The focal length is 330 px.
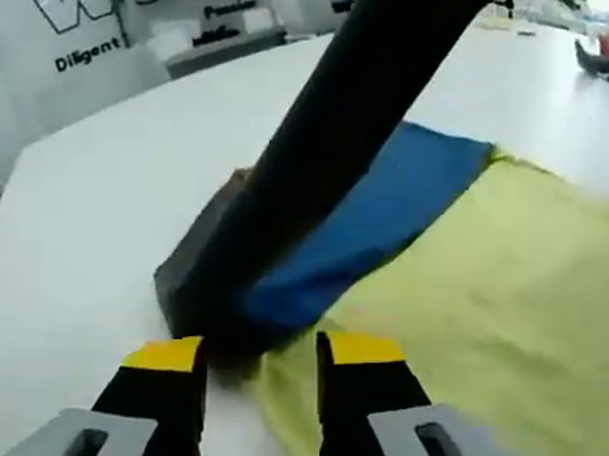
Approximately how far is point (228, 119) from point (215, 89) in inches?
9.32

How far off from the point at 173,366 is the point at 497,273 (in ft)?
0.723

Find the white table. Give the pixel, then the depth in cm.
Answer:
(88, 190), 39.5 cm

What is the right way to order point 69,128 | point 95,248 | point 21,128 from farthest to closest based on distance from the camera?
point 21,128, point 69,128, point 95,248

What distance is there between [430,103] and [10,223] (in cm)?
68.1

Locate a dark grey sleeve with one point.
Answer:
[354, 97]

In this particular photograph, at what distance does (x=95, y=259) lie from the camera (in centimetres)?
28.0

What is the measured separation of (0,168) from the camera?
154.5 cm

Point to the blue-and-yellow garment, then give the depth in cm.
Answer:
(494, 270), 21.6 cm

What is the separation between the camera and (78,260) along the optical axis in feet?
0.916

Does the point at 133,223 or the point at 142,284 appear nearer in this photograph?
the point at 142,284

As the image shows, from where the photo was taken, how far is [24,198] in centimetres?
41.6

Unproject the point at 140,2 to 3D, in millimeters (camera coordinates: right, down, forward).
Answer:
(-1184, -1694, 1830)

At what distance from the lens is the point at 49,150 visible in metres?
0.599

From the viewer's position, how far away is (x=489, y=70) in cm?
58.0

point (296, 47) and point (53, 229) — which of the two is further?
point (296, 47)

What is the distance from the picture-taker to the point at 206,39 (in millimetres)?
1865

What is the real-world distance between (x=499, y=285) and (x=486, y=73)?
22.11 inches

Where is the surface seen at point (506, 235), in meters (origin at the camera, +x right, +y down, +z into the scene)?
(0.169, 0.011, 0.238)

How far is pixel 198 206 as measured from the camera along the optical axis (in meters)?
0.330
